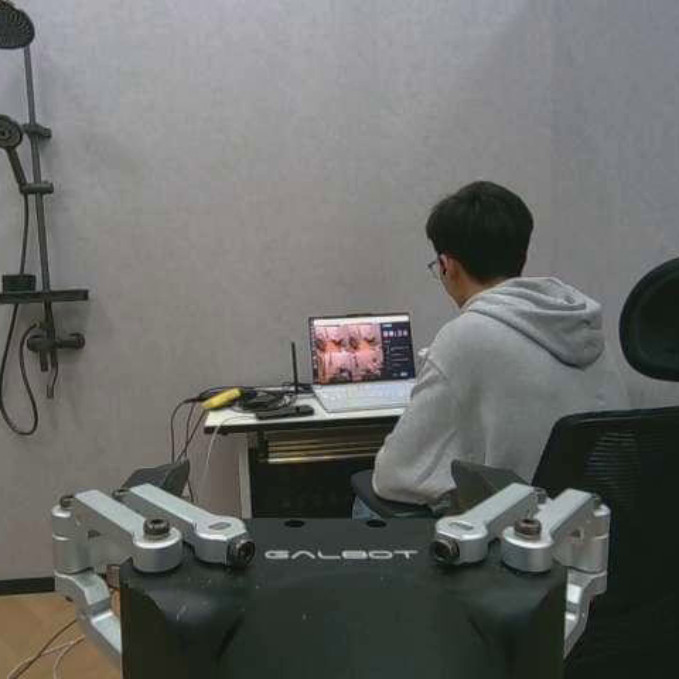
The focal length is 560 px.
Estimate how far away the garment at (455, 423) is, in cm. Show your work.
Actual span ~ 48.4 cm
Edges: (374, 485), (601, 313)
Apparent span = sqrt((601 - 374)**2 + (485 - 313)**2) = 285 px
Distance from the camera = focal length * actual span / apparent span = 560 * 48.4 / 285 = 95.1 cm
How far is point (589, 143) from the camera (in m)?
1.734
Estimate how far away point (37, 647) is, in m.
1.716
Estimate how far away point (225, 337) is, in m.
1.967
